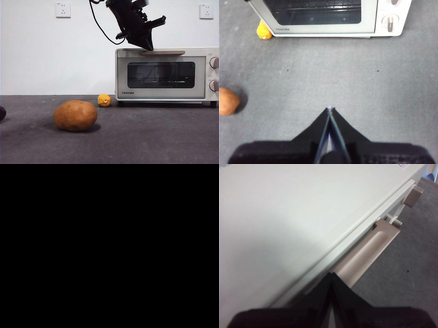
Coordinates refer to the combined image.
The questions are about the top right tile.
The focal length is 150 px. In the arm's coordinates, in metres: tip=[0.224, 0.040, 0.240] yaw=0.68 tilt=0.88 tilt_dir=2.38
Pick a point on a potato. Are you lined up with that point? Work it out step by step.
Potato: pixel (226, 101)
Where the gripper would land if lowered vertically: (346, 144)
Offset right in the image ~ -0.284 m
Offset up in the image ~ 0.094 m
Image right, in the arm's axes = (cos(yaw), sin(yaw)) = (cos(0.68), sin(0.68)) = (0.778, 0.629)
Image up, in the arm's axes = (-sin(yaw), cos(yaw)) = (-0.629, 0.778)
Move = offset right * image right + offset up * image up = -0.284 * (0.778, 0.629) + 0.094 * (-0.629, 0.778) = (-0.280, -0.106) m
New position = tip + move = (0.224, 0.040) + (-0.280, -0.106) = (-0.056, -0.066) m
Length of the move = sqrt((-0.280)**2 + (-0.106)**2) = 0.299 m
Lined up (within 0.02 m)? 0.299 >= 0.02, so no
